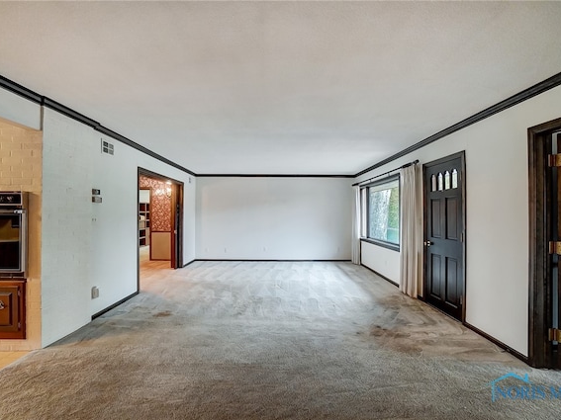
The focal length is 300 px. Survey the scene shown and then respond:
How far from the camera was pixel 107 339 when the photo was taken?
3.27 m

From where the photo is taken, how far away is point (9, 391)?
2311 millimetres

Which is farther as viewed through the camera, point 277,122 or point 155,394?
point 277,122

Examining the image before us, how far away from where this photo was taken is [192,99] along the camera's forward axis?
117 inches

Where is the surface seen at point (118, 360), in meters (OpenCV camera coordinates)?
(-1.53, 1.42, 2.80)

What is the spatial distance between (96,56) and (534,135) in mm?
3720

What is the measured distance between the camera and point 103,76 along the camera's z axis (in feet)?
8.21

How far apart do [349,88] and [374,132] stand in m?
1.66

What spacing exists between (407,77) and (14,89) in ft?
11.4

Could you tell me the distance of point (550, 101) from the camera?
8.41ft

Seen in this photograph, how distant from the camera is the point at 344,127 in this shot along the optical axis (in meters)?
3.94

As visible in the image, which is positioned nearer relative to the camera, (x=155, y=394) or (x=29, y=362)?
(x=155, y=394)

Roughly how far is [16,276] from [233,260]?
5806mm

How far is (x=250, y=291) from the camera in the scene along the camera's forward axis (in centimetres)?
538

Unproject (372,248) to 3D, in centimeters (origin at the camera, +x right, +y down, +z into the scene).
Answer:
(225, 95, 729)

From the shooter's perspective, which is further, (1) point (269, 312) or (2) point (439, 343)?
(1) point (269, 312)

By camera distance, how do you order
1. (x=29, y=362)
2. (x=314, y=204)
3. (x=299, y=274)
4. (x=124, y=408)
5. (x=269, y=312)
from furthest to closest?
(x=314, y=204) > (x=299, y=274) > (x=269, y=312) > (x=29, y=362) > (x=124, y=408)

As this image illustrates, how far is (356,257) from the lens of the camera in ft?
26.9

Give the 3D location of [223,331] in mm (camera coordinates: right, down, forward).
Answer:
(-675, 1433, 3502)

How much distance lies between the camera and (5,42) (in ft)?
6.66

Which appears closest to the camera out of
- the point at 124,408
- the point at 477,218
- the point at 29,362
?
the point at 124,408

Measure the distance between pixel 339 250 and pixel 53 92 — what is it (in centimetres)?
733

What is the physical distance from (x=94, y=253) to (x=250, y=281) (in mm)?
3020
